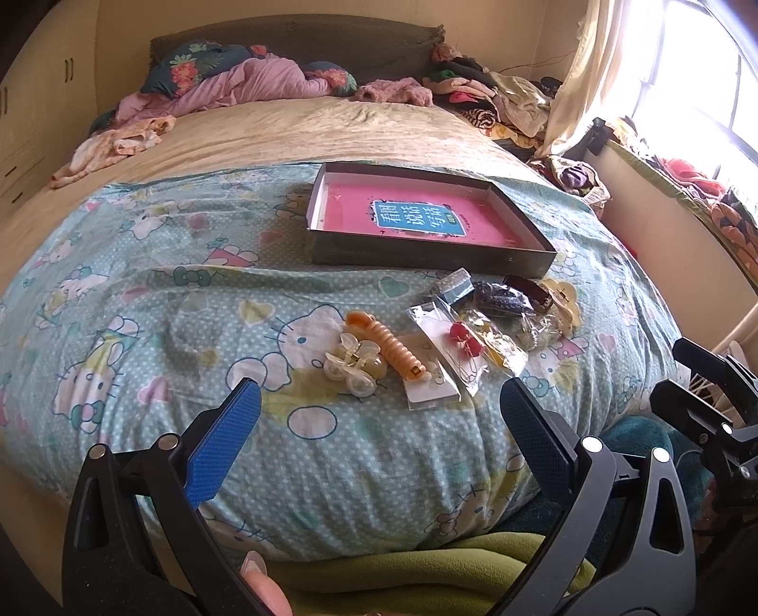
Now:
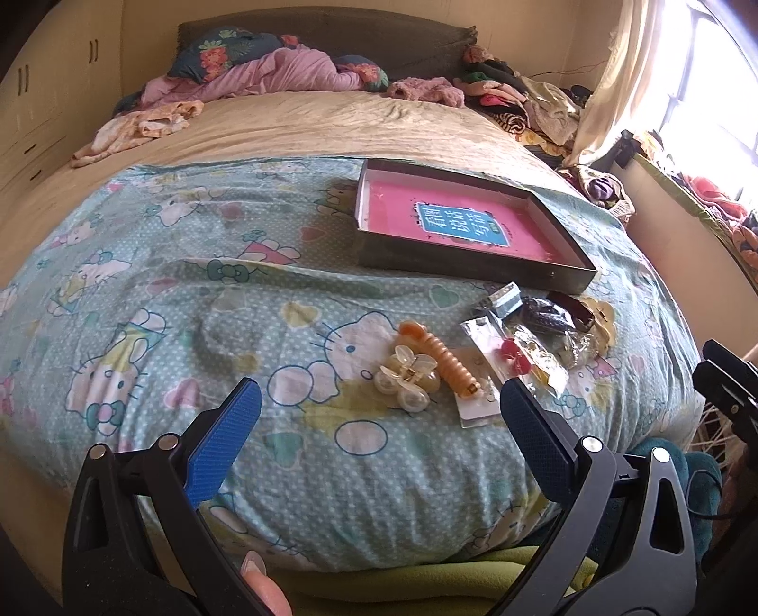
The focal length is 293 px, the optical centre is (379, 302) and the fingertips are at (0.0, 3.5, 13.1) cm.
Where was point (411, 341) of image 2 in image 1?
[358, 330]
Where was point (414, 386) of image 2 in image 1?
[360, 372]
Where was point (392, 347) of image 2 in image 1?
[340, 336]
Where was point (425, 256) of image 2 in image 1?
[377, 250]
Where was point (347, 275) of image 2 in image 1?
[298, 272]
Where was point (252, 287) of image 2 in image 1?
[214, 290]
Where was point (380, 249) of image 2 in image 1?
[331, 246]
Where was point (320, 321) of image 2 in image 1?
[274, 316]
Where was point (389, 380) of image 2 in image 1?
[336, 366]
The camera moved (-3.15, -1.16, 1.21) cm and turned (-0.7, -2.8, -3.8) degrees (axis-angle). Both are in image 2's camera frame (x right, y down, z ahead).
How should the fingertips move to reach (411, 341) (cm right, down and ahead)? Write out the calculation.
In image 1: (358, 330)
Lens distortion: small
With the camera's turn undone = (358, 330) rotated by (0.7, 2.8, 3.8) degrees = (371, 325)
Shift in x = 371 - 411 = -40 px
Pixels from centre = 371 - 379 = -8 px
Depth = (focal length * move right - pixels from centre * move ahead) / shift = (293 * (-3.15) - (-8) * 1.21) / (-40) = (-922.95 - (-9.68)) / (-40) = -913.27 / (-40) = 22.8 cm
Right of the camera = (x - centre x) * depth / focal length = (411 - 379) * 22.8 / 293 = 2.5 cm
Down from the camera = (y - centre y) * depth / focal length = (341 - 302) * 22.8 / 293 = 3.0 cm
Offset = (right, down, depth) - fingertips = (2.5, 3.0, 22.8) - (0.0, 3.5, 13.1) = (2.5, -0.5, 9.7) cm
Would closing now pinch that exact spot? no
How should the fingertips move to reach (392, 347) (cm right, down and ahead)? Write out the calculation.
In image 1: (340, 336)
Lens distortion: small
With the camera's turn undone = (340, 336) rotated by (0.7, 2.8, 3.8) degrees = (352, 330)
Shift in x = 352 - 392 = -40 px
Pixels from centre = 352 - 379 = -27 px
Depth = (focal length * move right - pixels from centre * move ahead) / shift = (293 * (-3.15) - (-27) * 1.21) / (-40) = (-922.95 - (-32.67)) / (-40) = -890.28 / (-40) = 22.3 cm
Right of the camera = (x - centre x) * depth / focal length = (392 - 379) * 22.3 / 293 = 1.0 cm
Down from the camera = (y - centre y) * depth / focal length = (347 - 302) * 22.3 / 293 = 3.4 cm
Offset = (right, down, depth) - fingertips = (1.0, 3.4, 22.3) - (0.0, 3.5, 13.1) = (1.0, -0.1, 9.2) cm
Would closing now pinch that exact spot? no
